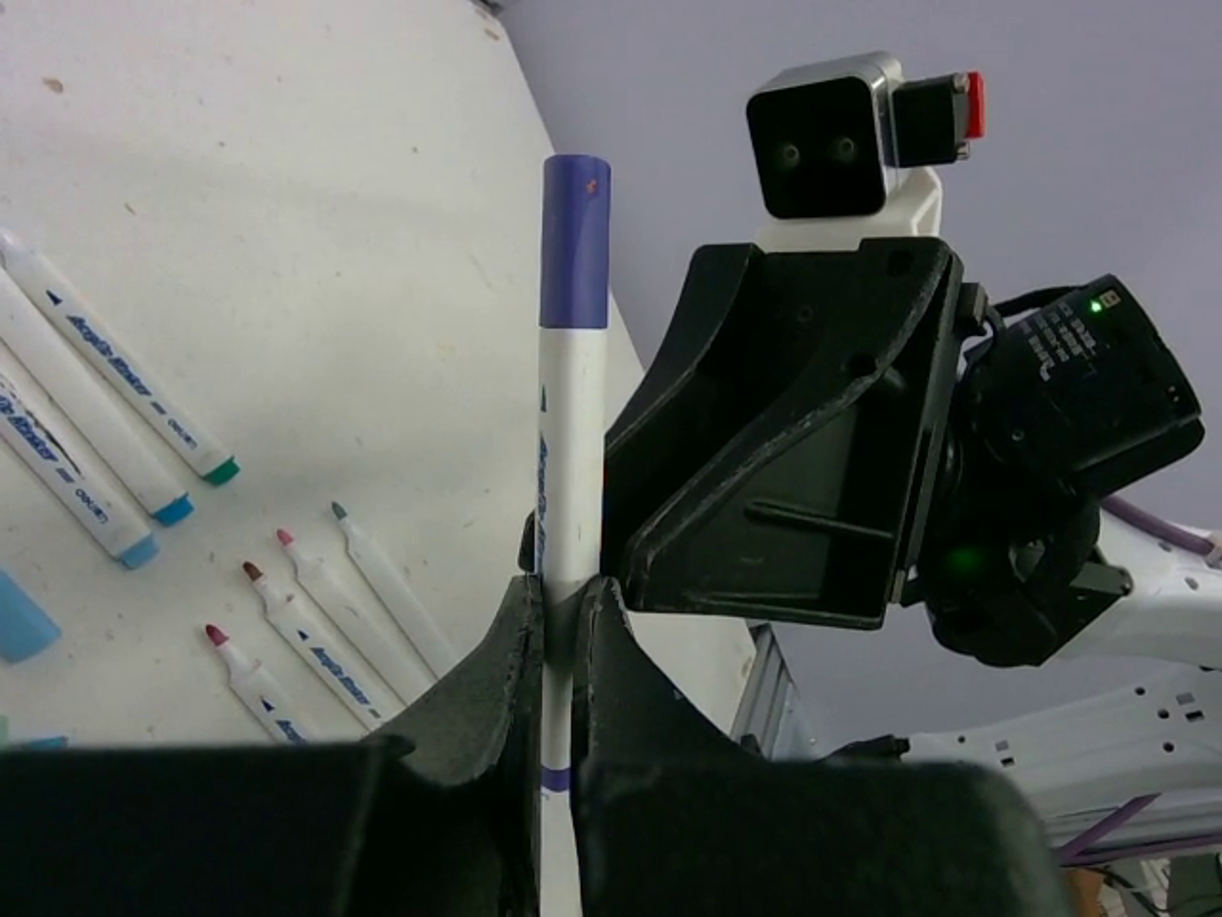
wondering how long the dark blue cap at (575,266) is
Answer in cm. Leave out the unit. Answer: 2.8
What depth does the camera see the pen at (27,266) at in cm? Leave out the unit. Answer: 23.4
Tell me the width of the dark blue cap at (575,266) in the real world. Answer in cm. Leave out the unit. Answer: 1.1
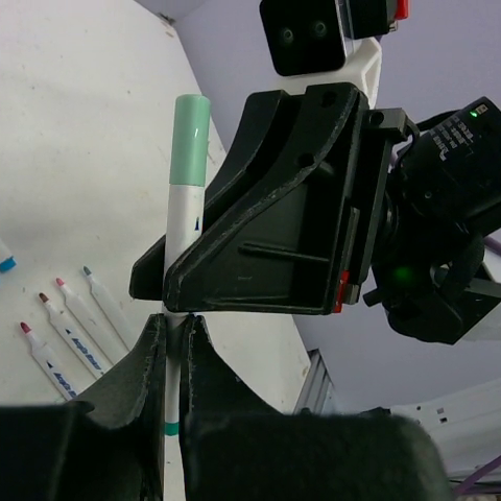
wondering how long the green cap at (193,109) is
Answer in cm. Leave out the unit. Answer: 3.0
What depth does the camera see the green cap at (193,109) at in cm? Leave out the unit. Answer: 13.6
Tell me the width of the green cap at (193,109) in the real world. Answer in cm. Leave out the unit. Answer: 1.1
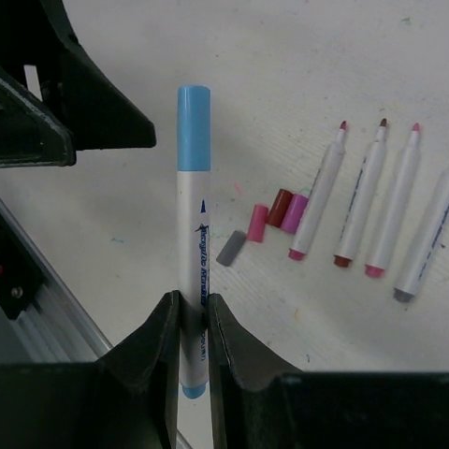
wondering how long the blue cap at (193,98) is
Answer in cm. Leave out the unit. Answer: 2.9
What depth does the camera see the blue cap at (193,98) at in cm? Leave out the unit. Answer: 12.6
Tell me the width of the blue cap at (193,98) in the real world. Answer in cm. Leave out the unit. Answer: 1.1
